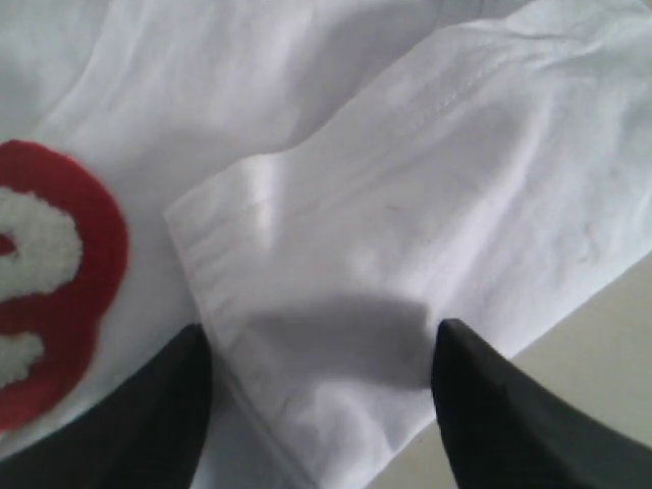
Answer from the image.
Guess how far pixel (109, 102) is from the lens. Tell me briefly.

Along the camera's viewing axis, pixel (109, 102) is 5.5 in out.

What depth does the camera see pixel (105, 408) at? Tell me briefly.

The camera depth at pixel (105, 408) is 3.1 in.

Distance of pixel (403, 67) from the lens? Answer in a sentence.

From where the picture was taken, pixel (403, 67) is about 5.8 in away.

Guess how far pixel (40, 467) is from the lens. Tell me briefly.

Measured from the camera, pixel (40, 467) is 2.4 in away.

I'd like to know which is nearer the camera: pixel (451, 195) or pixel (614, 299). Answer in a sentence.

From the camera's viewpoint, the closer of pixel (451, 195) and pixel (614, 299) is pixel (451, 195).

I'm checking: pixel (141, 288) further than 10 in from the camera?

Nope.

